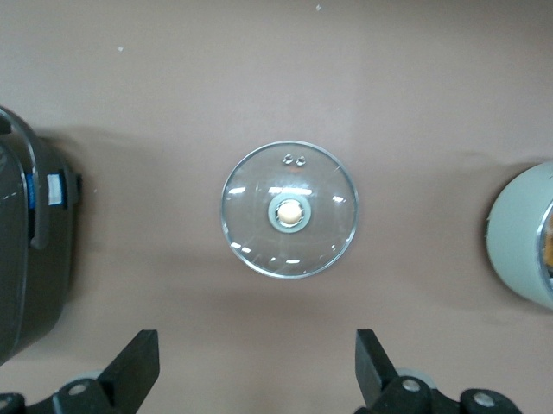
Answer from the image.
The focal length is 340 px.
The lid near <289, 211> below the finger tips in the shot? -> no
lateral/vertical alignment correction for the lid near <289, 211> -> right by 2.5 cm and up by 2.9 cm
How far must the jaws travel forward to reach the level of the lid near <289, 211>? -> ~36.5 cm
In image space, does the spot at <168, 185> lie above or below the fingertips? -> above
